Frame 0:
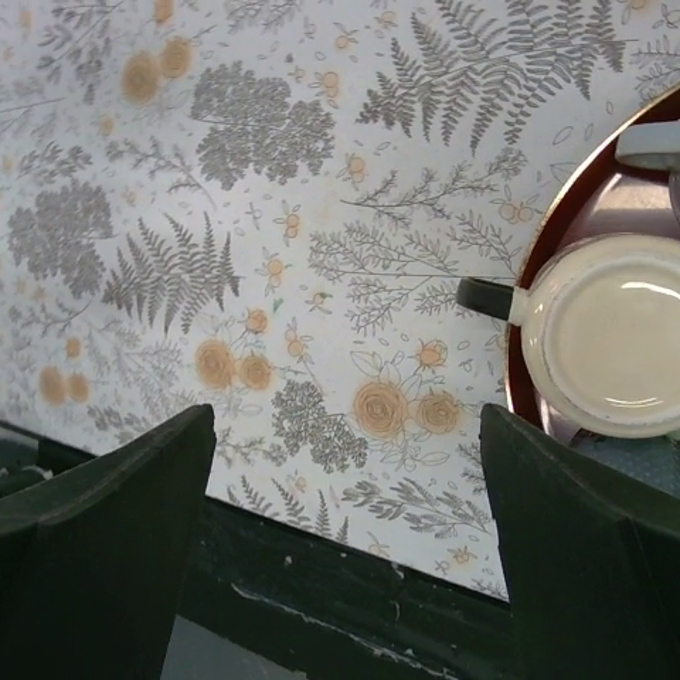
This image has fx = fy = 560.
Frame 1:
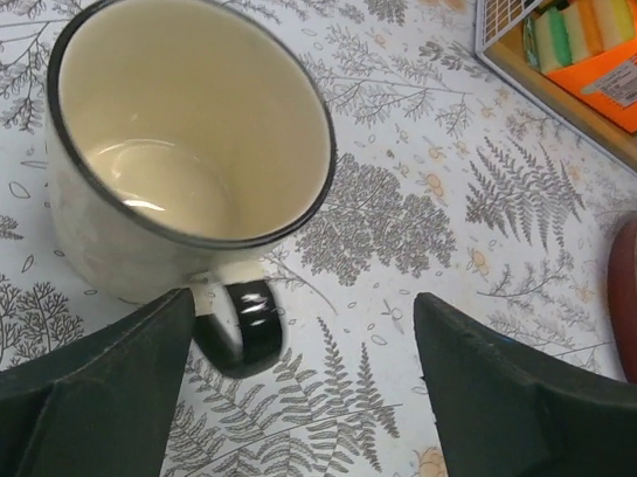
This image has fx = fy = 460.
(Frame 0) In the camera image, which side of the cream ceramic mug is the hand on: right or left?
left
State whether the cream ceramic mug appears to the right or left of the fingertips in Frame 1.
left
